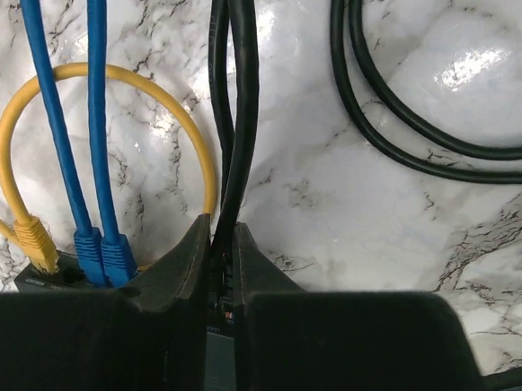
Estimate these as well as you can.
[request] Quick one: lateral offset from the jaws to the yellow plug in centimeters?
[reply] left 9.4
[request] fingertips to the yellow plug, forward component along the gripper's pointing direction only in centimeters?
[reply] 0.7
